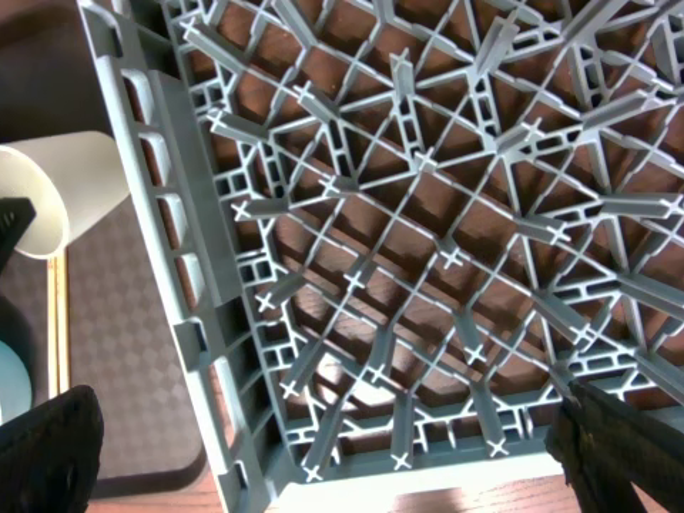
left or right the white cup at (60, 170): left
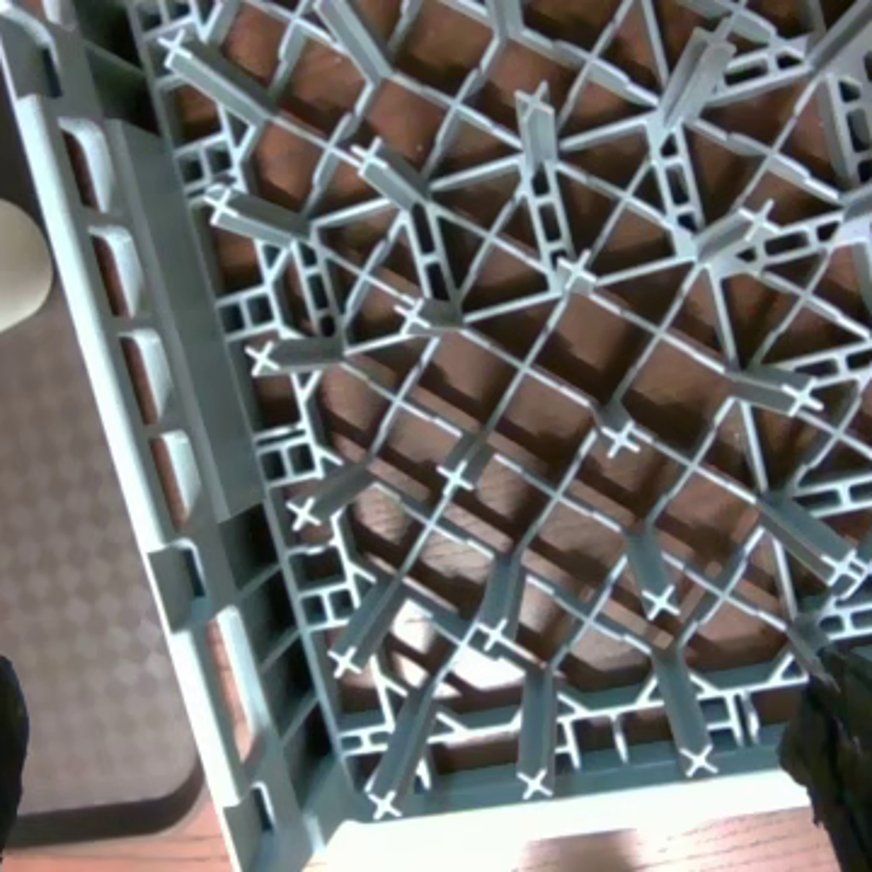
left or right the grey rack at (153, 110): left
